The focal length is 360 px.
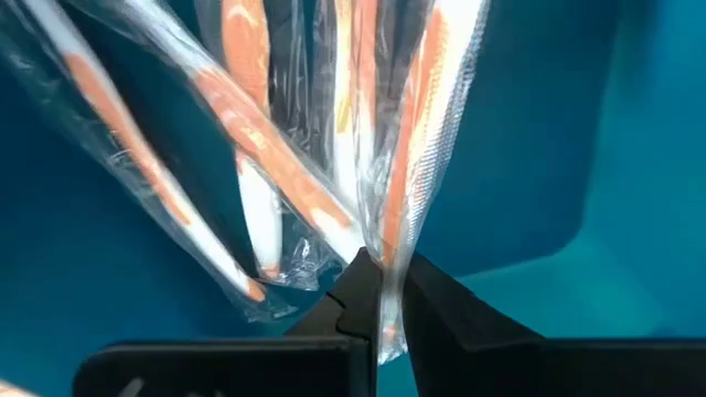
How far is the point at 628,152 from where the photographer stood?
0.13 meters

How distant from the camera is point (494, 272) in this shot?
0.578 ft

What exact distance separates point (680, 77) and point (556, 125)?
3.4 cm

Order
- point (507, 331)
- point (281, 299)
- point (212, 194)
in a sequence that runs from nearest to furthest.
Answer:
point (507, 331) → point (212, 194) → point (281, 299)

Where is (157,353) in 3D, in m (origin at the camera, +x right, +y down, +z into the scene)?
(-0.020, 0.015, 0.035)

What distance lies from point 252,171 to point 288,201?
1.5 cm

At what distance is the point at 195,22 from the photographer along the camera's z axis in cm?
9.2

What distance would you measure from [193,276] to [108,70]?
0.08 meters

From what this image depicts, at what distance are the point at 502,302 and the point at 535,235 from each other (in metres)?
0.04

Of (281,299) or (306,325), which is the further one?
(281,299)

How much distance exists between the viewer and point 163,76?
9.8 cm

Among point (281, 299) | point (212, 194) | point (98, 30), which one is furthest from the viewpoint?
point (281, 299)

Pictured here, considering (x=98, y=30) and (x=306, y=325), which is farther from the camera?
(x=98, y=30)

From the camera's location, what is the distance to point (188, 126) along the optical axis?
0.355 feet

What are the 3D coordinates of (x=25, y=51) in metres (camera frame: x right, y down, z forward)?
(-0.082, -0.037, 0.088)

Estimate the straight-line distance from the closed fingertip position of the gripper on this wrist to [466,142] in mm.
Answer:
52

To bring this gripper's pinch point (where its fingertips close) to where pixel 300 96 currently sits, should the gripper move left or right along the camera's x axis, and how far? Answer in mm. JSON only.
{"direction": "left", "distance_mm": 26}

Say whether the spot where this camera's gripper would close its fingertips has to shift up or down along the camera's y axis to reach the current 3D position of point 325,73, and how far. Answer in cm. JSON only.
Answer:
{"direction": "up", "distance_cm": 5.5}

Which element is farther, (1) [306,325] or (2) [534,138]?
(2) [534,138]

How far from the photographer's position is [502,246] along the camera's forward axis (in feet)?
0.54

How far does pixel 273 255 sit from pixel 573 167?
0.392 ft

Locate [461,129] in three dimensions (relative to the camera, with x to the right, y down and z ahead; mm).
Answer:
(36, -25, 123)

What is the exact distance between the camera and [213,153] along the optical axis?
115mm

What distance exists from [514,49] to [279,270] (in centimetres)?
11.1

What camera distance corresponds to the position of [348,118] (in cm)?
10.3

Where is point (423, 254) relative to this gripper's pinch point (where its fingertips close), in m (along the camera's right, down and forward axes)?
(0.021, 0.005, 0.055)

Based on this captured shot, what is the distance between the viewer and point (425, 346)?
0.249 ft
